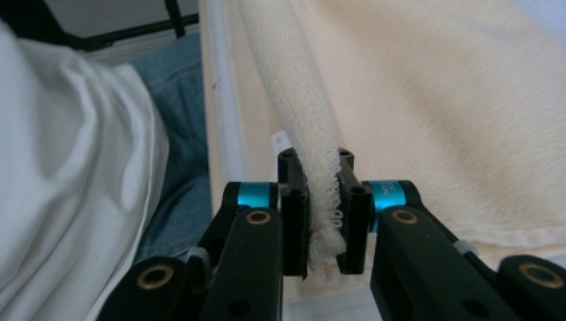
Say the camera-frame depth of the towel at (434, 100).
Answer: Around 179 millimetres.
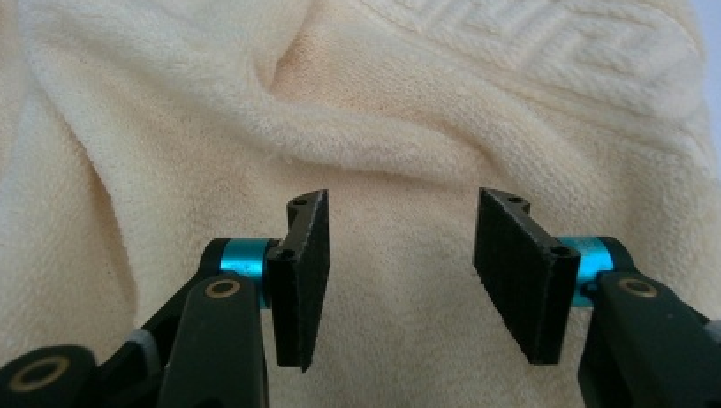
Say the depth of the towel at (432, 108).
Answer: Around 148 millimetres.
